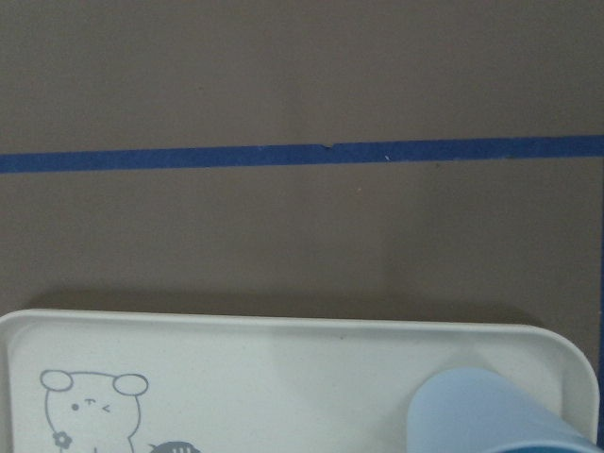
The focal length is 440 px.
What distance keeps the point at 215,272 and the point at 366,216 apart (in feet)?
0.266

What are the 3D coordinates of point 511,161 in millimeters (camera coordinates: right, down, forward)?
(98, -32, 207)

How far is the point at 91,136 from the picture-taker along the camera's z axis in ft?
0.733

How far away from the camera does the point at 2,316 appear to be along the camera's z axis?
0.724 ft

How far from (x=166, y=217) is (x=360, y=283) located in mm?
103

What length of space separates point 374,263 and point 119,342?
0.138 metres

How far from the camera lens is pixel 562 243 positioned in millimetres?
207

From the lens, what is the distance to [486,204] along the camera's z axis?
209 millimetres

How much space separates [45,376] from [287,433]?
0.434ft

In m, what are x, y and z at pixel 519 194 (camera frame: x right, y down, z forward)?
(0.103, -0.016, 0.207)

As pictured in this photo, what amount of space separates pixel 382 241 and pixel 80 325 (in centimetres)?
16.2

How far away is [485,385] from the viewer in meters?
0.190

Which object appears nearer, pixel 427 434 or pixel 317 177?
pixel 427 434

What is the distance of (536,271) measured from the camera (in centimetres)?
20.9

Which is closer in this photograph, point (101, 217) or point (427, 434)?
point (427, 434)

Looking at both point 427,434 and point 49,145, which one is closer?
point 427,434

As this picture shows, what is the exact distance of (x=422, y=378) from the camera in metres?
0.216

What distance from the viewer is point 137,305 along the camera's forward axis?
228 millimetres

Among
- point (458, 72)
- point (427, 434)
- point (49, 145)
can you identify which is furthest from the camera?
point (49, 145)

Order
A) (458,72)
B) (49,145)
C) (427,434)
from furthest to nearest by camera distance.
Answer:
(49,145)
(458,72)
(427,434)

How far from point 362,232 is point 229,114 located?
0.088 m

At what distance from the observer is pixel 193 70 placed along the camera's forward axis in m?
0.216

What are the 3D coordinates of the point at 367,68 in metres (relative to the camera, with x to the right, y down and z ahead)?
(0.031, -0.077, 0.209)
